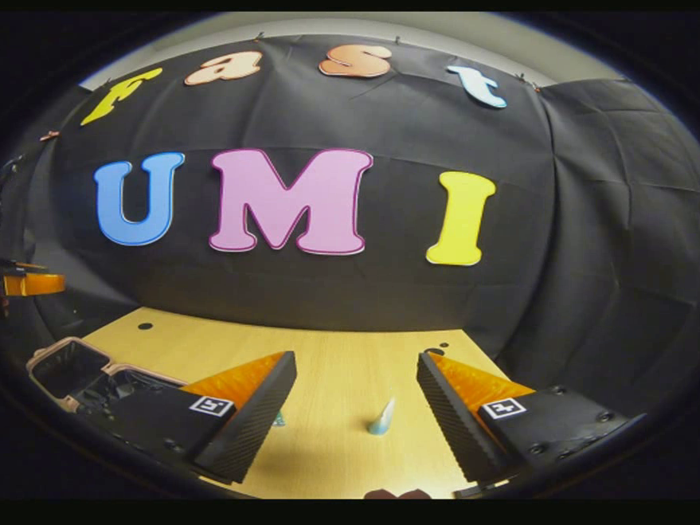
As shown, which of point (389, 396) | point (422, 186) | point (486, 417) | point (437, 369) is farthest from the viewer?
point (422, 186)

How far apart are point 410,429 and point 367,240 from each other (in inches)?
18.84

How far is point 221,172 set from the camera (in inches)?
19.09

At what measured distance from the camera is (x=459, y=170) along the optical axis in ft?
1.75

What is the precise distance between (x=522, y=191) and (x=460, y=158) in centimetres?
24.3

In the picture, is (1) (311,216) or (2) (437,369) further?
(1) (311,216)

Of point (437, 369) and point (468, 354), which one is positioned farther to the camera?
point (468, 354)

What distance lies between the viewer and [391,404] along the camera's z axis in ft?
0.96

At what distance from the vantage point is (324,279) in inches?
23.79

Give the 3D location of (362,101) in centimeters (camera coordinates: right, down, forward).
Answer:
(2.9, -46.5, 46.7)

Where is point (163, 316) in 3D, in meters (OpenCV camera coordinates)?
(-0.670, 0.205, 0.631)

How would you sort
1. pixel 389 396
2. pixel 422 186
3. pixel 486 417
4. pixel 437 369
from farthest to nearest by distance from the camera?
pixel 422 186
pixel 389 396
pixel 437 369
pixel 486 417

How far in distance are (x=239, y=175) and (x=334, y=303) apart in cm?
44.7

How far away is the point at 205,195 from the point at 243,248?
19.3cm

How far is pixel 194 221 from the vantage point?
20.44 inches

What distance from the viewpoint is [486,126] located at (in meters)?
0.49

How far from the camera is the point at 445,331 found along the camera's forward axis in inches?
27.38

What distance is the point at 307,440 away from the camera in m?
0.28

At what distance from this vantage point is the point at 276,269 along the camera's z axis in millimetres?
585

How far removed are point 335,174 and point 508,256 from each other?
0.56 metres

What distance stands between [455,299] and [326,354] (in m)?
0.41

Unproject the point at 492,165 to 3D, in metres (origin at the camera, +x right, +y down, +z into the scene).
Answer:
(0.397, -0.319, 0.528)

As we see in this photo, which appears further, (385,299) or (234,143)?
(385,299)
